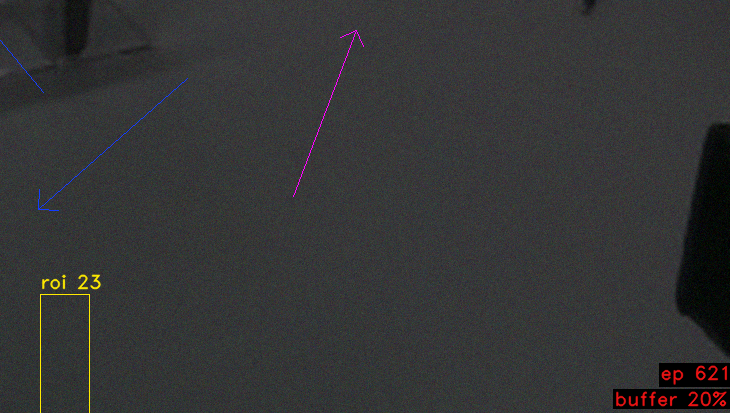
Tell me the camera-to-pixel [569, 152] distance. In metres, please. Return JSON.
{"value_m": 0.316}
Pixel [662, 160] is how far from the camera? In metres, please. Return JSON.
{"value_m": 0.324}
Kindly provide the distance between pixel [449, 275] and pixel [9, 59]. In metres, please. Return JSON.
{"value_m": 0.163}
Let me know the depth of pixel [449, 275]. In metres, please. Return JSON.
{"value_m": 0.251}
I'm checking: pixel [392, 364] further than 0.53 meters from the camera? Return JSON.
{"value": false}
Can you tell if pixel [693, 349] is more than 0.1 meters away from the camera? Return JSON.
{"value": true}
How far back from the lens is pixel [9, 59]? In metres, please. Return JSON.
{"value_m": 0.272}
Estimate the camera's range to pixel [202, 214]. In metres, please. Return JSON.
{"value_m": 0.247}
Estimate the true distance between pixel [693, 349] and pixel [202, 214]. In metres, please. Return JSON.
{"value_m": 0.139}
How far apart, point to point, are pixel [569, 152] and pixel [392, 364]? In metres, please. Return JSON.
{"value_m": 0.130}
